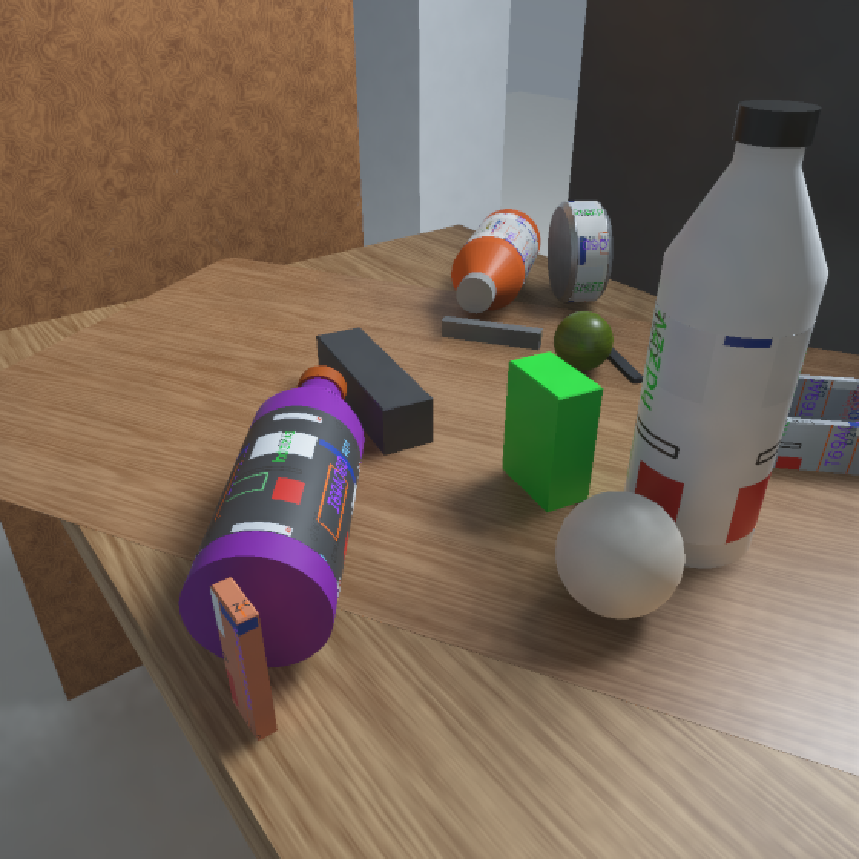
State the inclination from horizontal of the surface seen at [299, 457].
16°
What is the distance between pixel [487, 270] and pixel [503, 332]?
0.057 metres
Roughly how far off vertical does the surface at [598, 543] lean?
42°
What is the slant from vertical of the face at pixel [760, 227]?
26°
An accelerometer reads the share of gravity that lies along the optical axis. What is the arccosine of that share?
58°
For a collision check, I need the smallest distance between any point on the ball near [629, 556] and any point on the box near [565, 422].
0.041 metres
